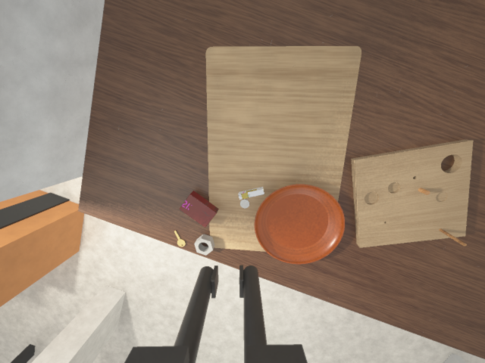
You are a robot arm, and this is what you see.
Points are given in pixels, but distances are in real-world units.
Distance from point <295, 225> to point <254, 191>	12.2cm
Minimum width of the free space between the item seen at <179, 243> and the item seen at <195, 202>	6.6cm
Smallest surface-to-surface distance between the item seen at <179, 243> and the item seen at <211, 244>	3.0cm
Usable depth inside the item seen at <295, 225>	1.9cm
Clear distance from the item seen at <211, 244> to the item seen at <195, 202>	3.2cm
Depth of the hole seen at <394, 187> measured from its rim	0.7cm
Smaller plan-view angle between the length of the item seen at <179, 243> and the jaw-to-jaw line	79°
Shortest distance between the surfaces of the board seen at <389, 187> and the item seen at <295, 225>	2.9cm
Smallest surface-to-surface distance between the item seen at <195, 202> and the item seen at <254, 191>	5.7cm
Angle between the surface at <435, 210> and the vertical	90°
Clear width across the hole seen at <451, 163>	3.5cm
